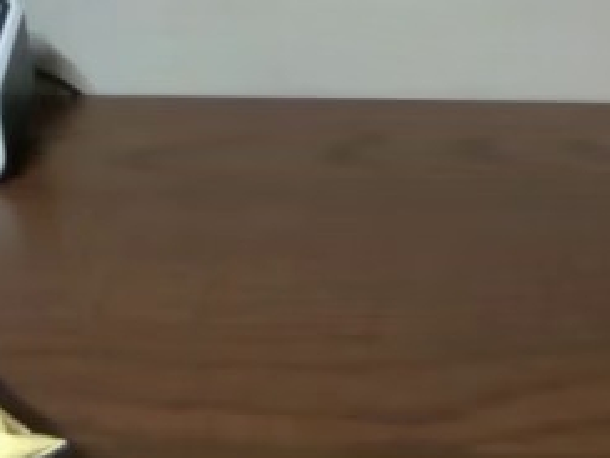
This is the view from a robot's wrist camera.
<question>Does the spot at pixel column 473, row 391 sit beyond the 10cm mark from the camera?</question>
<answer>yes</answer>
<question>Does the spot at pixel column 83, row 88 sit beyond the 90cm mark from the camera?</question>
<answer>no</answer>
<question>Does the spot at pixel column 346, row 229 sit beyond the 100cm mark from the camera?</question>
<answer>no</answer>
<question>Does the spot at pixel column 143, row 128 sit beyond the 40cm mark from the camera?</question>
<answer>yes</answer>
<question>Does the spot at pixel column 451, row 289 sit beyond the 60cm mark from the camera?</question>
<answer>no</answer>
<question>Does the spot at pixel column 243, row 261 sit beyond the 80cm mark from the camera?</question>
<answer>no</answer>
